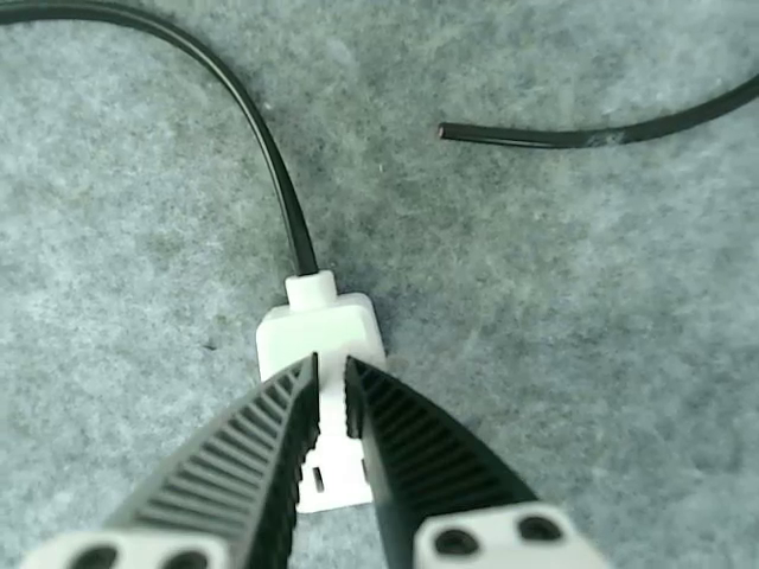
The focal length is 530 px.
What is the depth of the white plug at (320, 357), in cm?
12.3
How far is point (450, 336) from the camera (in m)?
0.127
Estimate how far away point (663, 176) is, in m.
0.117
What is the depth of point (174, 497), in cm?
8.0
